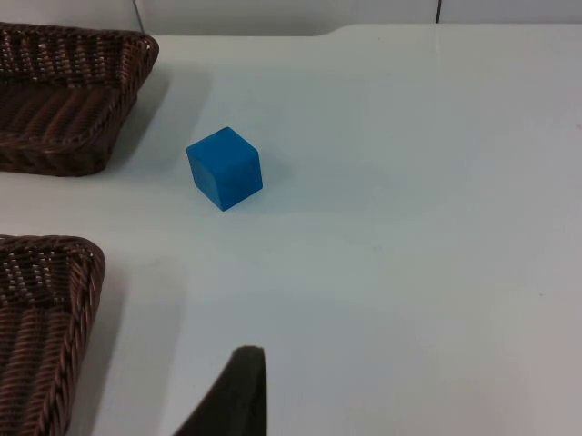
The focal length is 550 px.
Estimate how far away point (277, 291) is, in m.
0.46
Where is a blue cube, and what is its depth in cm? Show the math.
Position in the image: (225, 167)
Opposite edges: (208, 136), (245, 199)
Apparent size = sqrt((245 - 208)^2 + (199 - 136)^2) = 73 px
Real size: about 6.8 cm
Depth = focal length * real size / apparent size = 550 * 6.8 / 73 = 51.2 cm
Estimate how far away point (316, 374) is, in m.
0.41
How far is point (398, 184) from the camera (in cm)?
53.6
